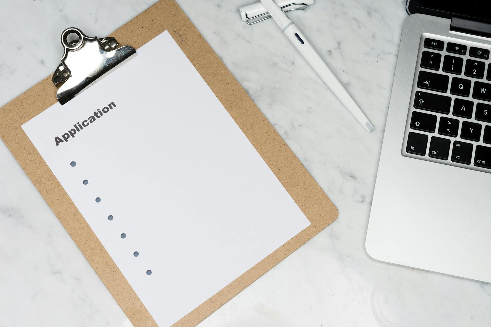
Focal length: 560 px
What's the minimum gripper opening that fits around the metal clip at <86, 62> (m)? 0.064 meters
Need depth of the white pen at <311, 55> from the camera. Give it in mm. 478 millimeters
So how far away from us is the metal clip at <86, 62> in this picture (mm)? 470 millimeters
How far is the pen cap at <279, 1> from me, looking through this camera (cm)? 48.5 centimeters
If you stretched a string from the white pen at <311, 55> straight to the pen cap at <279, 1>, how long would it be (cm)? 5.5 centimeters
